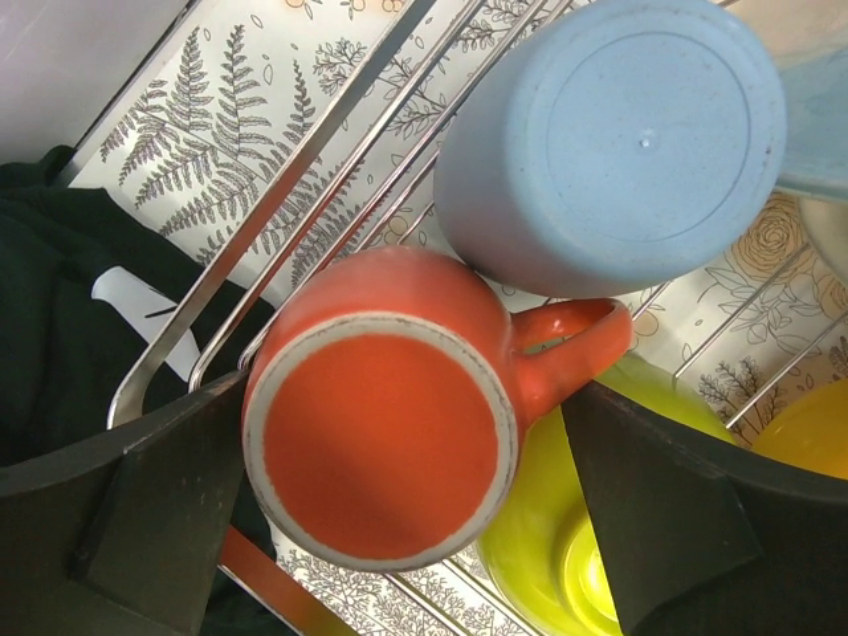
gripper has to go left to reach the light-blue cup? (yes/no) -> No
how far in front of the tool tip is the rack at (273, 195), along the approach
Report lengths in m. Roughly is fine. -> 0.02 meters
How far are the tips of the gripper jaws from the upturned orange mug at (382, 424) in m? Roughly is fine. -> 0.04 meters
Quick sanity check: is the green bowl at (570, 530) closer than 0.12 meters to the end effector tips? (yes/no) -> Yes
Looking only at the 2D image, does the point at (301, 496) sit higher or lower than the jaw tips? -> Lower
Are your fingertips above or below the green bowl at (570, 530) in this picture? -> Above
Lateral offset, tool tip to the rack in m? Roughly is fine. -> 0.03 meters to the left
